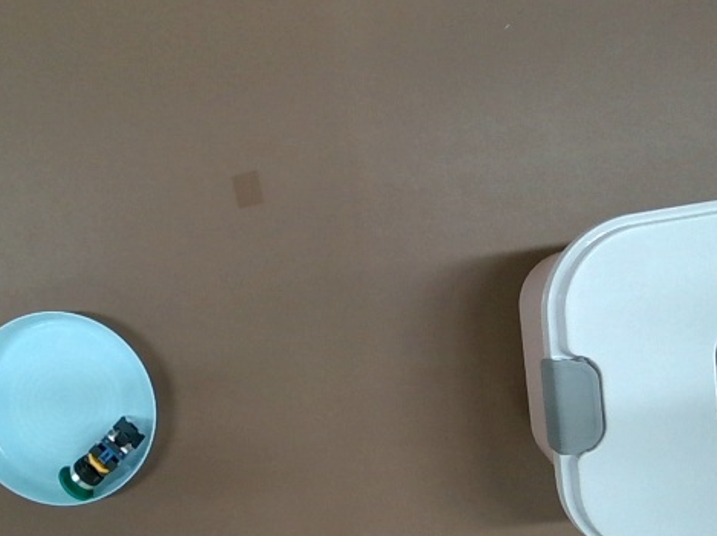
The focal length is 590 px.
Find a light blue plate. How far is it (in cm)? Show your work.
Pixel: (51, 381)
Endpoints: (58, 312), (58, 504)
Apparent size = 504 - 312 = 192 px
Real size ≈ 18.3 cm
Distance from the camera = focal length * real size / apparent size = 590 * 18.3 / 192 = 56.2 cm
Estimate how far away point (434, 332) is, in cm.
54.3
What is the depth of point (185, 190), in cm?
54.0
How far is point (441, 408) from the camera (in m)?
0.55
